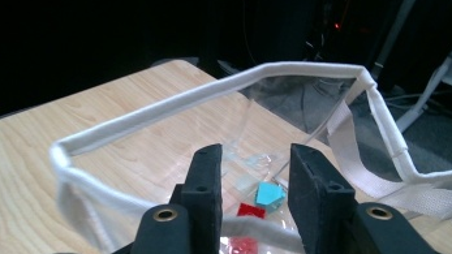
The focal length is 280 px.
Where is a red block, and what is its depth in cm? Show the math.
Position in the image: (244, 245)
Endpoints: (228, 253), (257, 253)
Size in the image = 257 - 228 = 29 px
Real size: about 3.0 cm
Depth = focal length * real size / size in the image = 280 * 3.0 / 29 = 29.0 cm
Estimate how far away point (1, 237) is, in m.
0.30
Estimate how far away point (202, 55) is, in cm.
163.3
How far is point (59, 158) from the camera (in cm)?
12.1
